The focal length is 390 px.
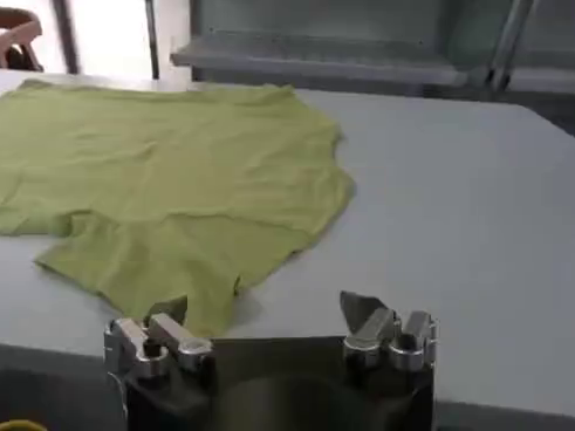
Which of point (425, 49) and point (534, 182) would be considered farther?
point (425, 49)

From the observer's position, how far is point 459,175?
0.45m

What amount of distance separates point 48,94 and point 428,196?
1.922ft

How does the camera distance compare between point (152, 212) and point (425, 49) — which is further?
point (425, 49)

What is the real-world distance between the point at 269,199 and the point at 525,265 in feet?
0.71

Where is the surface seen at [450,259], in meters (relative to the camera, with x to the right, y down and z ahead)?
(0.129, 0.035, 0.317)

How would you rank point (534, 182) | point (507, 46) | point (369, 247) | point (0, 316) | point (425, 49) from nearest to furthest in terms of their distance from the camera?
1. point (0, 316)
2. point (369, 247)
3. point (534, 182)
4. point (507, 46)
5. point (425, 49)

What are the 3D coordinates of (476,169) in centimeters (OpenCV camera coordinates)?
(21.6, -5.3, 46.3)

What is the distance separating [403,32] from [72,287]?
1523mm

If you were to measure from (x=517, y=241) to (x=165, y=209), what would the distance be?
30.8cm

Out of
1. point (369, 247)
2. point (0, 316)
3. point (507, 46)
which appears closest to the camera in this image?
point (0, 316)

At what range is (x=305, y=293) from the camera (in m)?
0.27

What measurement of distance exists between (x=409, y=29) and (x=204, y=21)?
770 millimetres

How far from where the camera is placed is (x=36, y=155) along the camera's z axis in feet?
1.37

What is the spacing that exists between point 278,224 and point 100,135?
286 mm

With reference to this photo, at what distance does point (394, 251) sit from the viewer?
321mm

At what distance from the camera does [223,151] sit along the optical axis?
0.45 meters

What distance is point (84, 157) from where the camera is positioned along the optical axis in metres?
0.42

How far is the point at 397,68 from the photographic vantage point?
1.22 metres

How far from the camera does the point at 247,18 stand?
4.833 ft

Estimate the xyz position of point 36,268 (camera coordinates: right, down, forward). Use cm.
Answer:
(-18.4, 3.9, 26.9)

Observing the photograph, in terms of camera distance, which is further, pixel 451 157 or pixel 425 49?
pixel 425 49

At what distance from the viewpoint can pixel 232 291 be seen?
257 mm
